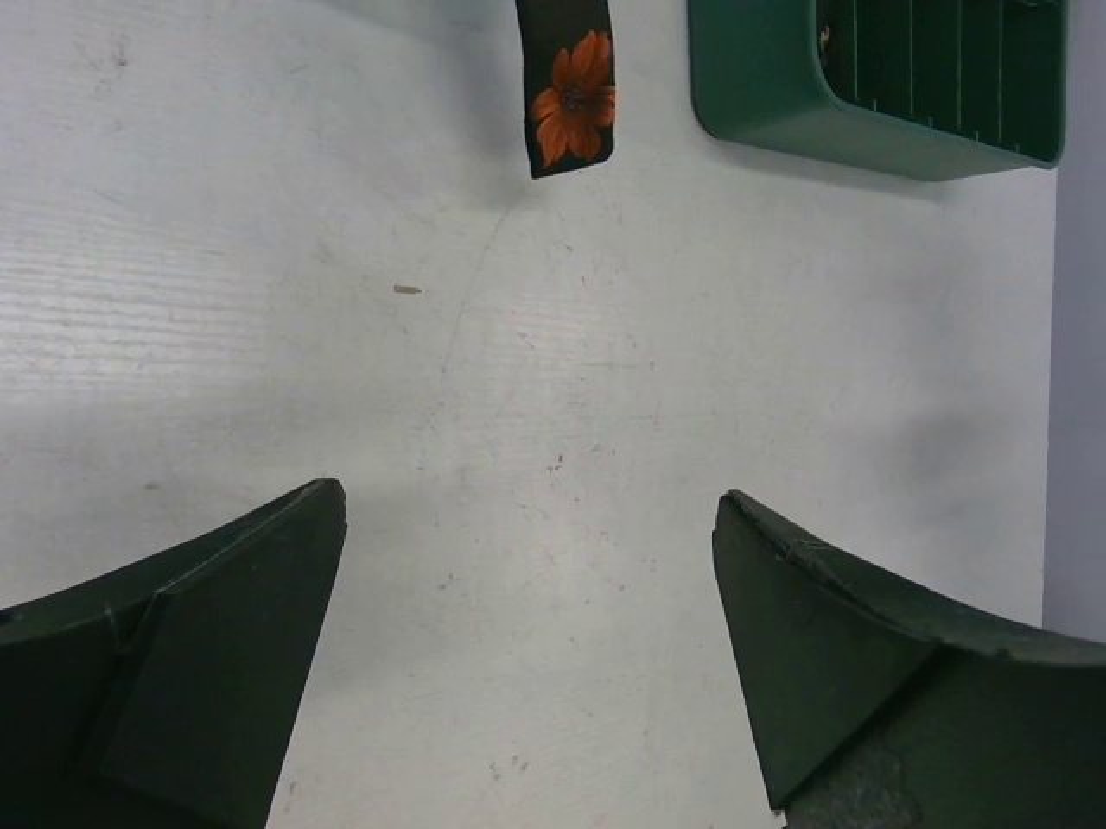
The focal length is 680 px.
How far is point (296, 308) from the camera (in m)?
0.264
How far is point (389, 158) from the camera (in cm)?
28.3
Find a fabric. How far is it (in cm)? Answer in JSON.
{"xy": [565, 33], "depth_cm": 22.9}
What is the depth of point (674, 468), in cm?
38.8
